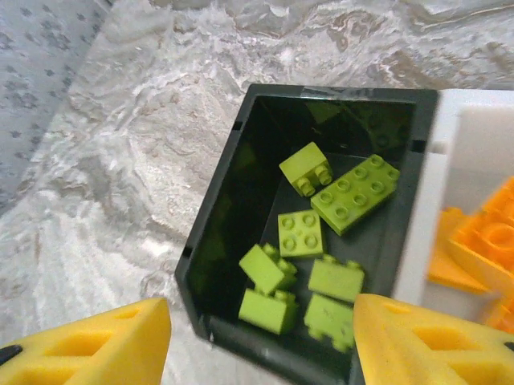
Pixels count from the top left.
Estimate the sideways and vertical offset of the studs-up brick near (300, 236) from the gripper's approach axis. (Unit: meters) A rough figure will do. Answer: Right by 0.03 meters, down by 0.05 meters.
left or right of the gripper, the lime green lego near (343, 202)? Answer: Right.
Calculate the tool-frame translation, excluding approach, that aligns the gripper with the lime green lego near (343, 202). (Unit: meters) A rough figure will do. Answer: Right by 0.06 meters, down by 0.03 meters.
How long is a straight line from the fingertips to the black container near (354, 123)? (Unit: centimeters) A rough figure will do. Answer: 15 centimeters.
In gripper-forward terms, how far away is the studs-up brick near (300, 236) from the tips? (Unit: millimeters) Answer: 124 millimeters.
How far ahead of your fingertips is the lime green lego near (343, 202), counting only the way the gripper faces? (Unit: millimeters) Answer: 125 millimeters.
